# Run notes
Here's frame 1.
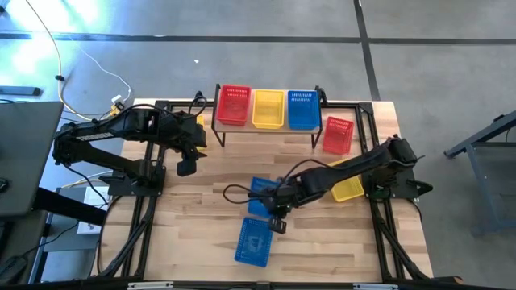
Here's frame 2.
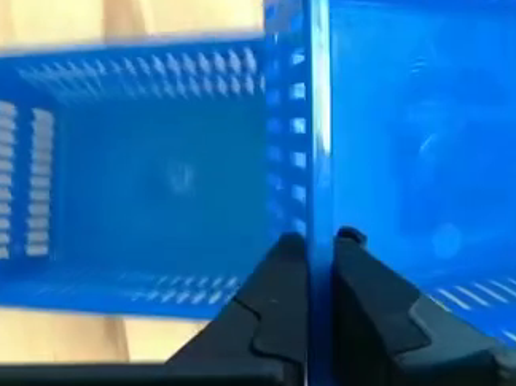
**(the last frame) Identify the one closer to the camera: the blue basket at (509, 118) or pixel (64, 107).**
The blue basket at (509, 118).

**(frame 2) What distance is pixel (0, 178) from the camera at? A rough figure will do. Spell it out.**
Two hundred fifty-one millimetres.

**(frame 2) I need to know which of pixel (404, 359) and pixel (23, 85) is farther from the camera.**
Pixel (23, 85).

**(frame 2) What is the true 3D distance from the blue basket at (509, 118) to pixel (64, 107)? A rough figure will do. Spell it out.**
Two hundred twenty-one millimetres.

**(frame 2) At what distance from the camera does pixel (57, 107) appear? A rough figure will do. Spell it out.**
Two hundred eighty-two millimetres.

